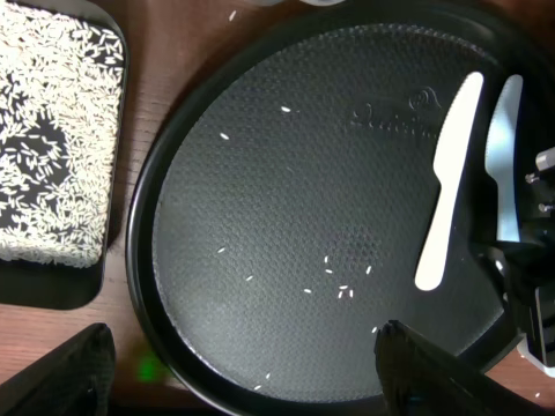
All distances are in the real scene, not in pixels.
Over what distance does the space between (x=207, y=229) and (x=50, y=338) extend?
158mm

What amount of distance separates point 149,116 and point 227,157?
5.8cm

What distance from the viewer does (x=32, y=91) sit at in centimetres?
21.7

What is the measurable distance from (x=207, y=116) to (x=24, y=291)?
17.0 centimetres

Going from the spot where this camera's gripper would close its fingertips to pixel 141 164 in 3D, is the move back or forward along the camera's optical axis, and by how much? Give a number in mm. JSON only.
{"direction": "forward", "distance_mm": 156}

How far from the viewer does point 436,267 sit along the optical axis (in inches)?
12.97

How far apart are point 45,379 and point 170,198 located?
0.20 m

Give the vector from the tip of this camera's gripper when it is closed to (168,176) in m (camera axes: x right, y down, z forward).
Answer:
(-0.066, -0.056, 0.157)

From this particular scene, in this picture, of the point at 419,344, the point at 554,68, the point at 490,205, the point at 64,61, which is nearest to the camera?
the point at 419,344

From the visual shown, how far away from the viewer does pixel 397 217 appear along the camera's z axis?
305 millimetres

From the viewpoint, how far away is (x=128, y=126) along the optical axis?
0.24m

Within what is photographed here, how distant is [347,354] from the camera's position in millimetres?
346

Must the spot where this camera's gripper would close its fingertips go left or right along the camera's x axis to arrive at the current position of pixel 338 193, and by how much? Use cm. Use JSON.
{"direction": "right", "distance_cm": 5.4}

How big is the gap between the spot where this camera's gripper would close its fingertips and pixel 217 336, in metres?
0.23

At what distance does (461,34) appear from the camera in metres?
0.26

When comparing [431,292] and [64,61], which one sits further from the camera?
[431,292]

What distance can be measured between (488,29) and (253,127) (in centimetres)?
16.6

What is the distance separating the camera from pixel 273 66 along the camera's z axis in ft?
0.79

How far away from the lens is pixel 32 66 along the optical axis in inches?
8.35

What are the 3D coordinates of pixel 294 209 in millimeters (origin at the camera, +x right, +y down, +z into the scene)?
(12, 1, 284)

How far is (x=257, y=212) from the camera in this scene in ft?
0.91

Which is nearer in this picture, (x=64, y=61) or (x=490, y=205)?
(x=64, y=61)

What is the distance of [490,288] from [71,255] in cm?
35.3

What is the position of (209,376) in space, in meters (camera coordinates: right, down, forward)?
(-0.058, 0.144, 0.316)

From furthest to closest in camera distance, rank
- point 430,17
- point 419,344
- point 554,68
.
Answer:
1. point 554,68
2. point 430,17
3. point 419,344

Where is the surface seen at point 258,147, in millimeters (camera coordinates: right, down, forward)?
(-14, -42, 260)
